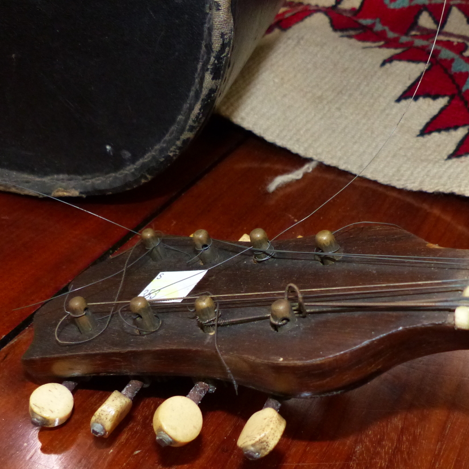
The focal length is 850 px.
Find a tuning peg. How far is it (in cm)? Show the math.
Pixel: (180, 417)
Edges: (158, 444), (207, 383)
Span in pixels = √((207 − 158)² + (444 − 383)²) = 78 px
True span ≈ 2.5 cm
Depth = focal length × true span / span in pixels = 850 × 2.5 / 78 = 27.2 cm
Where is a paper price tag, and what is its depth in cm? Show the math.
Pixel: (172, 285)
Edges: (140, 296), (206, 271)
Span in pixels = √((206 − 140)² + (296 − 271)²) = 71 px
True span ≈ 2.6 cm
Depth = focal length × true span / span in pixels = 850 × 2.6 / 71 = 31.1 cm
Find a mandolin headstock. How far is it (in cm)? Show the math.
Pixel: (255, 311)
Edges: (37, 328), (452, 294)
Span in pixels = √((452 − 37)² + (328 − 294)²) = 416 px
True span ≈ 14.0 cm
Depth = focal length × true span / span in pixels = 850 × 14.0 / 416 = 28.6 cm
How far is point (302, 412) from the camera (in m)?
0.300
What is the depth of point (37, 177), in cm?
39.5
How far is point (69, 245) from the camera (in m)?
0.375
